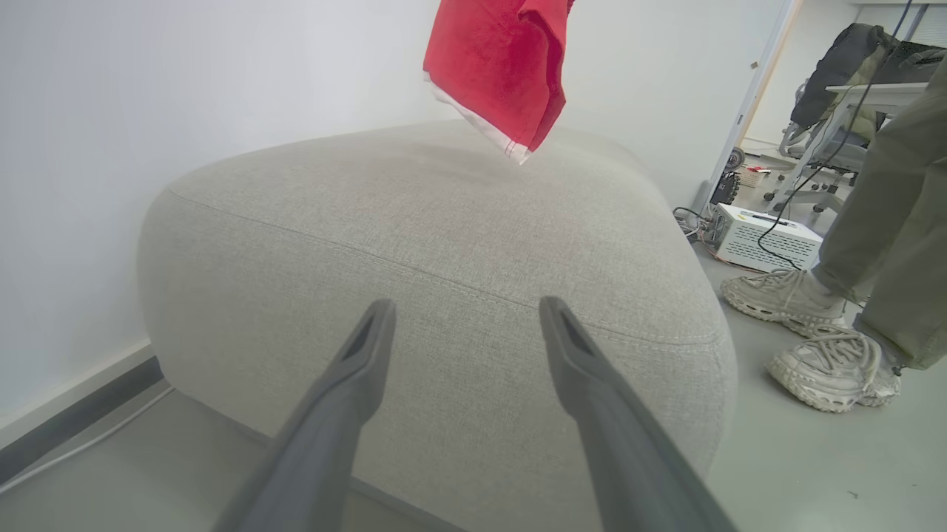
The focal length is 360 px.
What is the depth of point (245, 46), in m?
0.474
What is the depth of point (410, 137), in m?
0.504
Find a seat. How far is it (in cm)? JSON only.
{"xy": [444, 236], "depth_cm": 27.3}
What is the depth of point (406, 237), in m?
0.270
